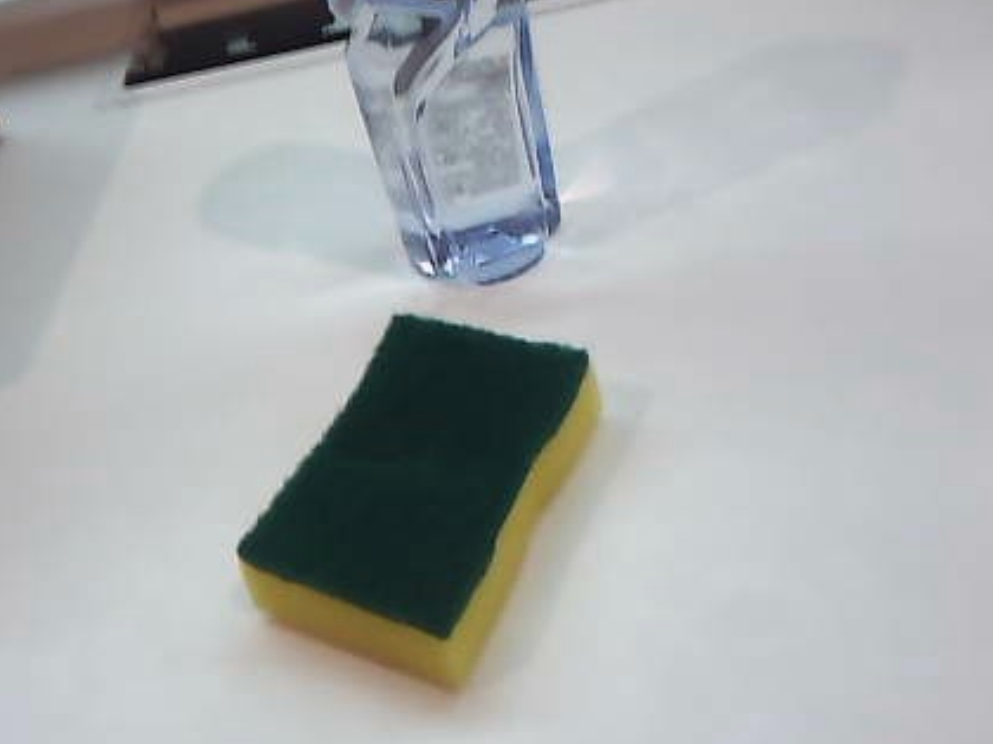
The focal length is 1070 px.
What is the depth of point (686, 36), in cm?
47.8
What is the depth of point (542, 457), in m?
0.31
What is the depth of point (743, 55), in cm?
45.7
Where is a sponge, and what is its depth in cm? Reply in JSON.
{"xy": [384, 551], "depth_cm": 29.3}
